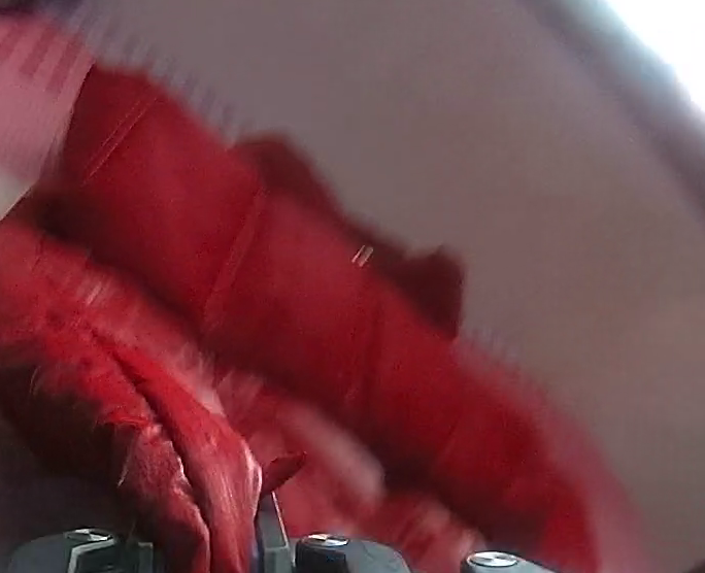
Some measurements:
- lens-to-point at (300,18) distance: 30.2 inches
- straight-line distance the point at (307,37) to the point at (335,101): 2.9 inches
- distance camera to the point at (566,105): 32.3 inches
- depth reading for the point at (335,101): 31.8 inches
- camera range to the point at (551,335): 36.6 inches
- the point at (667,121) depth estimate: 32.7 inches
